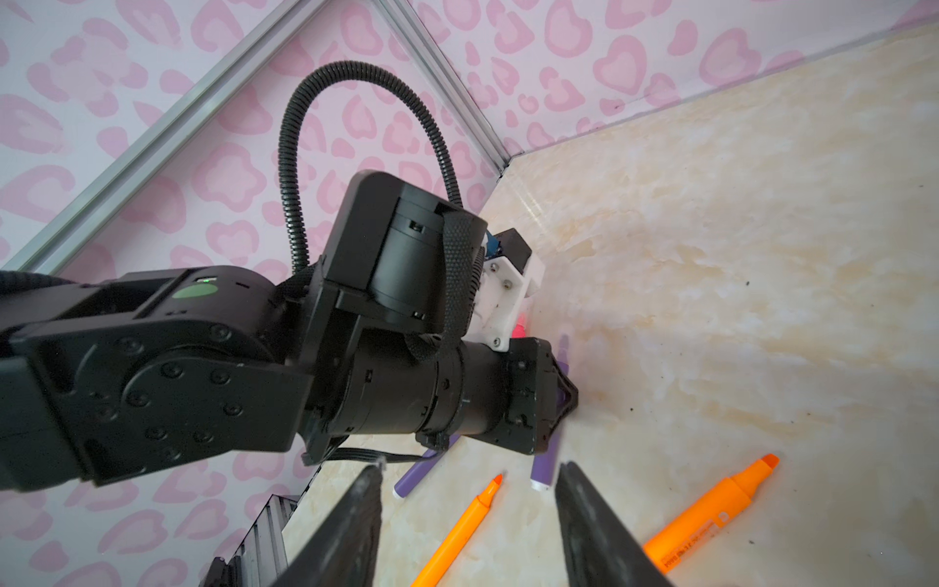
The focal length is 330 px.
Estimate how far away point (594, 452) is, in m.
0.253
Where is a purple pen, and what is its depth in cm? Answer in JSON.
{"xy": [402, 487], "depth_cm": 34.7}
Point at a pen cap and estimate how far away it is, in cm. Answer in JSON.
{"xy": [748, 480], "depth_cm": 18.3}
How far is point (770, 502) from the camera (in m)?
0.180
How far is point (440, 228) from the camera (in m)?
0.140
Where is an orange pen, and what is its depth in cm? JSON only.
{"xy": [692, 529], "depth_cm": 18.5}
